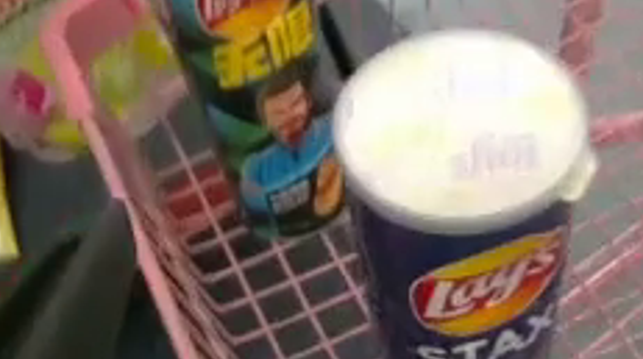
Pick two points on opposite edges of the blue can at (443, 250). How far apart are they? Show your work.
Physical size ~ 5.9 cm
Opposite edges: (366, 267), (568, 225)
Apparent size = sqrt((568 - 366)**2 + (267 - 225)**2) = 206 px
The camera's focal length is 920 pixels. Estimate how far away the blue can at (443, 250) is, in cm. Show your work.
Distance = focal length * physical size / apparent size = 920 * 5.9 / 206 = 26.3 cm
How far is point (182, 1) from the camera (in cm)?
35.9
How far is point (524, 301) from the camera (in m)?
0.285
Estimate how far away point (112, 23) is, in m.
0.457
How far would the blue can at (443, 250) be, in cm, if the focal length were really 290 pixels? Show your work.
Distance = focal length * physical size / apparent size = 290 * 5.9 / 206 = 8.3 cm
